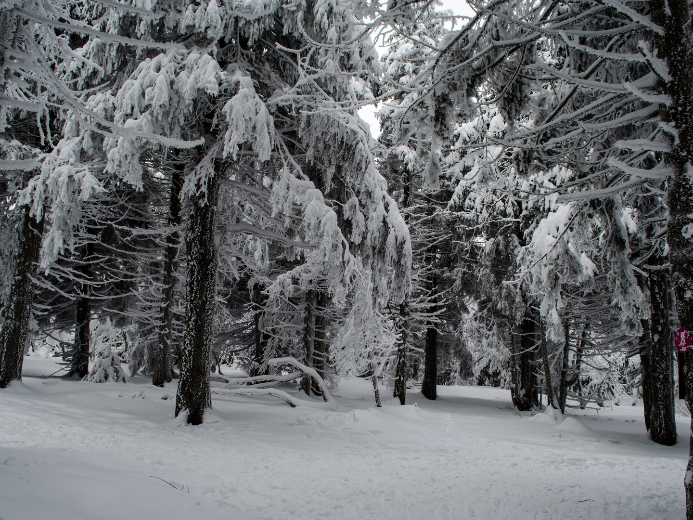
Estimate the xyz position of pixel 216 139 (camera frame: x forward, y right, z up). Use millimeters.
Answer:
(7775, -2342, 2170)

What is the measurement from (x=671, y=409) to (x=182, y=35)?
12.7m

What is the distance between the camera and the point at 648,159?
702cm

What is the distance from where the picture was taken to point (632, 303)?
8.50 m

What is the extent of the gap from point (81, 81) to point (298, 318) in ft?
31.4

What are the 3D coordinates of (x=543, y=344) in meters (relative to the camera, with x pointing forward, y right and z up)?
(12.80, 5.91, -2.55)

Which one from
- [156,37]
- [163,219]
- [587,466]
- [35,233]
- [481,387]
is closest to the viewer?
[587,466]

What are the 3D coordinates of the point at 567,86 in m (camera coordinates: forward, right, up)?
(5.74, 2.97, 2.33)

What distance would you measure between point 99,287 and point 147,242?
230cm

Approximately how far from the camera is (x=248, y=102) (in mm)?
6729

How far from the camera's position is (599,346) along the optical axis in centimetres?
1291

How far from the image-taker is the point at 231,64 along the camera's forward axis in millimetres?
7608

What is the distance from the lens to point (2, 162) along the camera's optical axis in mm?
2724

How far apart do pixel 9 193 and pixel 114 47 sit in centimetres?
504

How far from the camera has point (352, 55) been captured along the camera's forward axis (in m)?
7.99

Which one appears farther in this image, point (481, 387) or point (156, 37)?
point (481, 387)

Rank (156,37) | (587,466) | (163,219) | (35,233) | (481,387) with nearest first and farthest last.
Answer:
(587,466) < (156,37) < (35,233) < (163,219) < (481,387)

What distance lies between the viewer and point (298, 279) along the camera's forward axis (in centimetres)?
1347

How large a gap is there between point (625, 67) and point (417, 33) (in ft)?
8.00

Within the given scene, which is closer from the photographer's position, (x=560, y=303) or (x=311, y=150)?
(x=311, y=150)

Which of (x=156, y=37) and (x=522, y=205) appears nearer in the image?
(x=156, y=37)

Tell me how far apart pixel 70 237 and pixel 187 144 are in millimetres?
6603

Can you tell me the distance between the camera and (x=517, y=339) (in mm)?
15547
